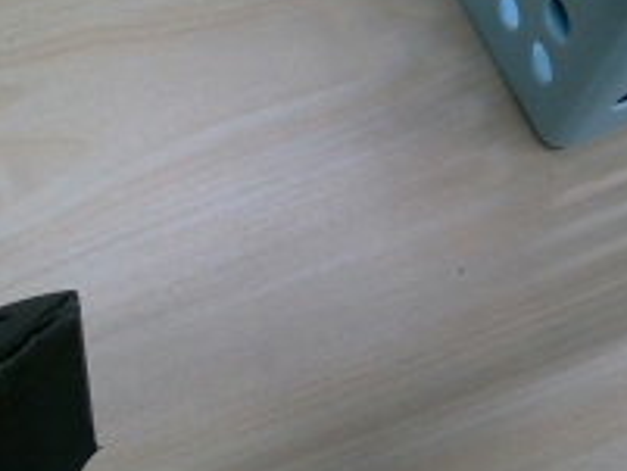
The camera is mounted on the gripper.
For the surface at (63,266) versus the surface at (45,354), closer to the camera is the surface at (45,354).
